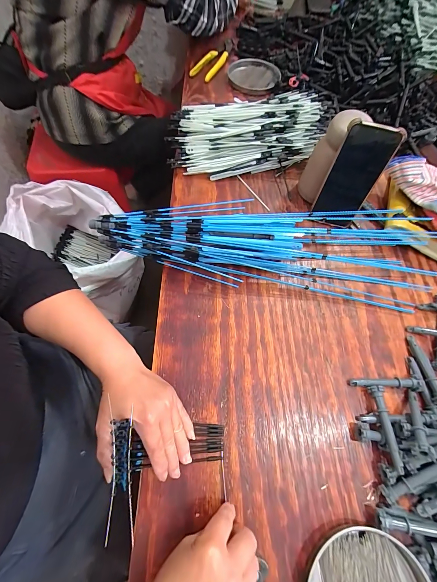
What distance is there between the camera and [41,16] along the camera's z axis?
54.0 centimetres

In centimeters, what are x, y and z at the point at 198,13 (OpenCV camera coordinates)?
(-4.9, -68.2, 61.5)

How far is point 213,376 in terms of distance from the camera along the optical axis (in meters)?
0.360

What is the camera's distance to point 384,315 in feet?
1.344

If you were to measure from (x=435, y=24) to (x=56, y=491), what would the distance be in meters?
1.371

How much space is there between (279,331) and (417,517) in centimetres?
26.1

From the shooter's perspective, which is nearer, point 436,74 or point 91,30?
point 91,30

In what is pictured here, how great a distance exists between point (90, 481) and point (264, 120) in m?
0.693

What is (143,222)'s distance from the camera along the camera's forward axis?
35.6 cm

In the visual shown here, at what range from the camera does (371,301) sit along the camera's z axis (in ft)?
1.359

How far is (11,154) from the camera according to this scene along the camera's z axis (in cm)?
103.6

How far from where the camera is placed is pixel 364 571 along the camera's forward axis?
275 millimetres

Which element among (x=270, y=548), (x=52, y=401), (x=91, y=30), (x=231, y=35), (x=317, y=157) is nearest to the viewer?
(x=270, y=548)

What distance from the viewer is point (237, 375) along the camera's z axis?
0.362 metres

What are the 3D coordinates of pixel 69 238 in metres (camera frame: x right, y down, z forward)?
(-0.544, -0.195, 0.941)

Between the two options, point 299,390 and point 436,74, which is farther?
point 436,74

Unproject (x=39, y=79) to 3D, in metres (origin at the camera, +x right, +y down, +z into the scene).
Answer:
(-0.451, -0.534, 0.638)

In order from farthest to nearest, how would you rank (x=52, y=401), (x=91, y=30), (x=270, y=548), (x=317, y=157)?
(x=91, y=30)
(x=317, y=157)
(x=52, y=401)
(x=270, y=548)

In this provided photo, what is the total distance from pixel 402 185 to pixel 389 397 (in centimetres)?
36.2

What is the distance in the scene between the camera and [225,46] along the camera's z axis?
0.689m

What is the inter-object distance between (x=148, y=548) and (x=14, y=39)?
1.071m

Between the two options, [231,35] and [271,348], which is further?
[231,35]

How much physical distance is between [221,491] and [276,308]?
24.6cm
